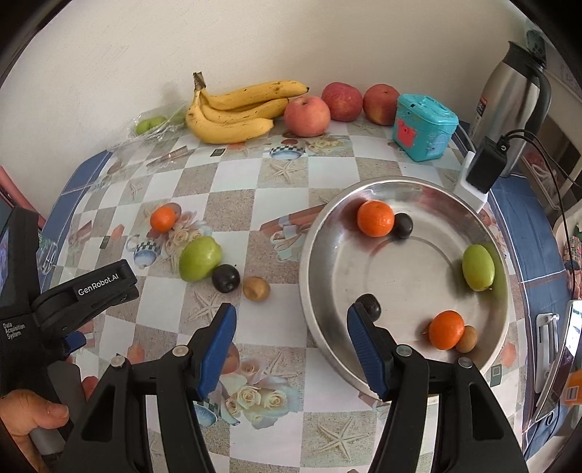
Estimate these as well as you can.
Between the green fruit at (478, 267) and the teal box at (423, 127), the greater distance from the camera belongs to the teal box.
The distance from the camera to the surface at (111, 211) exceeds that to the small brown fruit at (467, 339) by 0.156 m.
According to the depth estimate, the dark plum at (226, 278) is 0.206 m from the camera.
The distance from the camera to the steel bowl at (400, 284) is 0.205 m.
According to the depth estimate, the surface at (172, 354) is 0.069 m from the camera.
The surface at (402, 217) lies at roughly 0.217 m from the camera.
